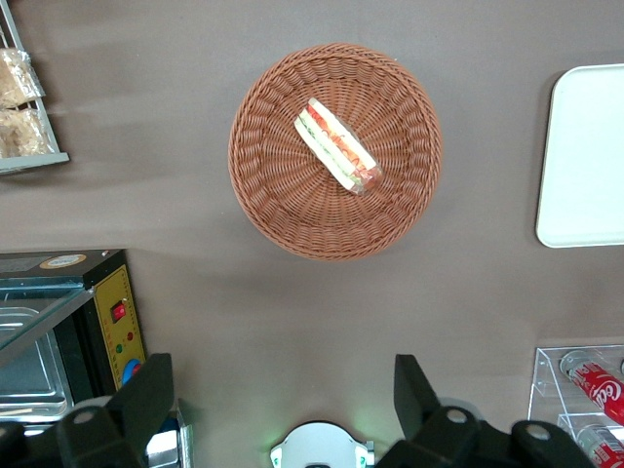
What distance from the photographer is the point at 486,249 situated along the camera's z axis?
2.005 ft

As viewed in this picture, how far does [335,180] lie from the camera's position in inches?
22.28

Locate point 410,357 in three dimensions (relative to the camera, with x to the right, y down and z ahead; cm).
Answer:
(3.6, 4.4, 14.1)

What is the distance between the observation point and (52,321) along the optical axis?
0.44m

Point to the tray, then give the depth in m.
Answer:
(586, 156), 0.565 m

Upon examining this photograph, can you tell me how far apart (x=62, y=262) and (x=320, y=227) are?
388mm

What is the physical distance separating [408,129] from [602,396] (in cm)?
49.8

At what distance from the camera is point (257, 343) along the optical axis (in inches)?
26.37

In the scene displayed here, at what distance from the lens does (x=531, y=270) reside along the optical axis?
620 millimetres

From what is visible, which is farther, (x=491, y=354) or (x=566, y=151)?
(x=491, y=354)

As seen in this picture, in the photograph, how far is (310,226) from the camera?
588 millimetres

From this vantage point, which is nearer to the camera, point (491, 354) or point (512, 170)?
point (512, 170)

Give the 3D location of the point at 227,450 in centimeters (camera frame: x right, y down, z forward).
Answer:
(-17.1, 41.7, 74.1)

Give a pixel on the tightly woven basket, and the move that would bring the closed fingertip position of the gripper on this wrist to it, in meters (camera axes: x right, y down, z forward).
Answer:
(283, 185), offset (-0.036, -0.134, 0.413)

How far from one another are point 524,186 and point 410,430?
0.56 metres

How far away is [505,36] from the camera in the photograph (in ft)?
1.71

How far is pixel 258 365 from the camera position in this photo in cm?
68.3

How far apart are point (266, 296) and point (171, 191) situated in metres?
0.23

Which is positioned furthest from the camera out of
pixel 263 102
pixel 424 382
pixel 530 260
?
pixel 530 260
